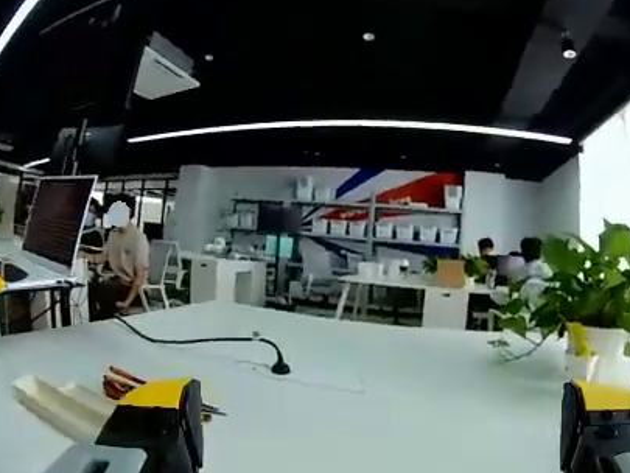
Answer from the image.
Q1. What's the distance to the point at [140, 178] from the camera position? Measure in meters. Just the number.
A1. 5.92

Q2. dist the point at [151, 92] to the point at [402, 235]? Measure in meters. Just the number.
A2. 4.21

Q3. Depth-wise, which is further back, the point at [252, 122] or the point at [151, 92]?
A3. point at [252, 122]

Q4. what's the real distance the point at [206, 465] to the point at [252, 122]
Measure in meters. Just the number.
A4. 4.70

